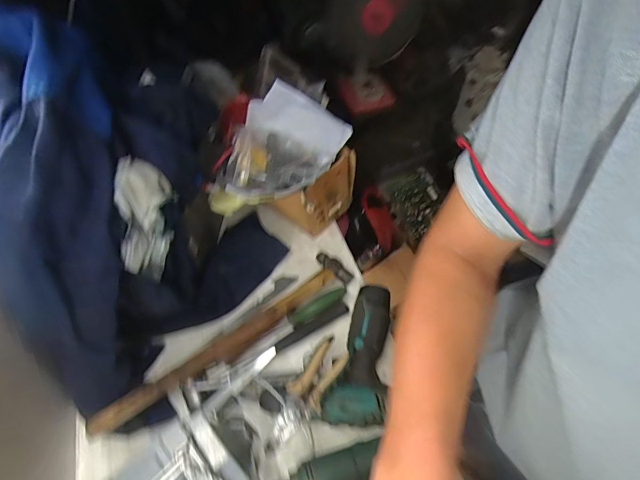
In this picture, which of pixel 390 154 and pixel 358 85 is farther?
pixel 390 154

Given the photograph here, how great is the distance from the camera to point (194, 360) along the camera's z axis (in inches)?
20.90

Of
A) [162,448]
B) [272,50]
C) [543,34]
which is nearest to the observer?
[543,34]

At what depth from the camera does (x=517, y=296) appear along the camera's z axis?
43.8 cm

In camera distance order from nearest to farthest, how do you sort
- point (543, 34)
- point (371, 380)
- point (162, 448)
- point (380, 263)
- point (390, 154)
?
point (543, 34) < point (162, 448) < point (371, 380) < point (380, 263) < point (390, 154)

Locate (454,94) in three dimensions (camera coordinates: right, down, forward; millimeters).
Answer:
(722, -785, 1990)

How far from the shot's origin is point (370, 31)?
1577 millimetres

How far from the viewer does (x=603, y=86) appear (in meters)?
0.211

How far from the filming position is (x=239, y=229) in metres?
0.692

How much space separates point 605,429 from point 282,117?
20.41 inches

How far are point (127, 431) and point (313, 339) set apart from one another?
11.25 inches

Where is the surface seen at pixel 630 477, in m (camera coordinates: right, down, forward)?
(0.207, 0.159, 0.247)

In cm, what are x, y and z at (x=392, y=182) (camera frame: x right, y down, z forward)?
(23.3, -18.7, 119.4)

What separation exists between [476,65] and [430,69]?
550mm

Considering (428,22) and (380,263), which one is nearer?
(380,263)

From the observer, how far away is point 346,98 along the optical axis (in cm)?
190.0

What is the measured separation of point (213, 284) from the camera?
57.8 cm

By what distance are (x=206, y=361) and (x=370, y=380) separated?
236 mm

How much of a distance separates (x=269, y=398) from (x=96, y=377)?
22.9cm

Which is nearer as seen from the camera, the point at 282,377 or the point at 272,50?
the point at 282,377

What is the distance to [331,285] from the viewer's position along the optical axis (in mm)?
598

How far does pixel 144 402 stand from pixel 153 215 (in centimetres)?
26.4

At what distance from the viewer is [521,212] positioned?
0.941ft
